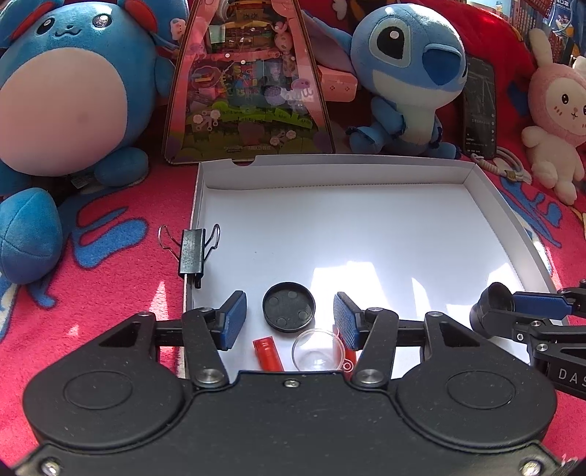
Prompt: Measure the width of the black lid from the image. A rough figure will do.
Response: 3 centimeters.

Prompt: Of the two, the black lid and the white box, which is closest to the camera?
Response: The black lid.

